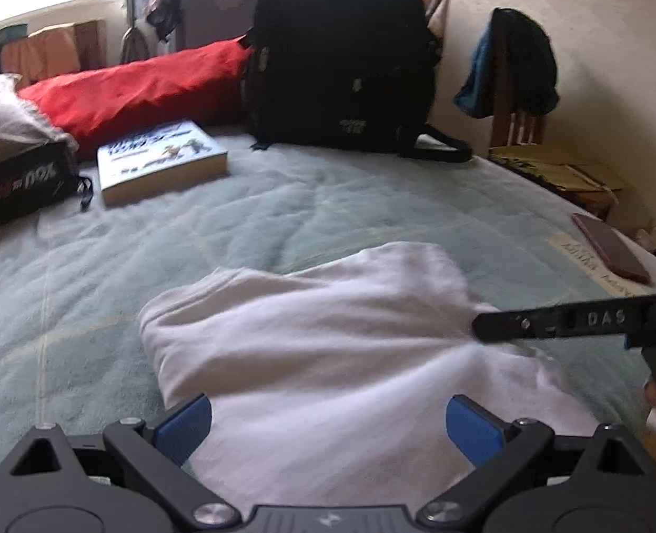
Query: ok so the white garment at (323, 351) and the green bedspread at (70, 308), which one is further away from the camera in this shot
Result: That's the green bedspread.
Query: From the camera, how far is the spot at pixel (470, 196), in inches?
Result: 20.9 inches.
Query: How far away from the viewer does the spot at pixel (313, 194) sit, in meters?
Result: 0.478 meters or so.
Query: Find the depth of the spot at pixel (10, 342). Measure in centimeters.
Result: I'd estimate 24.2 centimeters.
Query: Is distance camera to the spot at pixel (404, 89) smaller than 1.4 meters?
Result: yep
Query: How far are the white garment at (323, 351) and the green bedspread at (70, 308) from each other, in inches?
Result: approx 8.9 inches
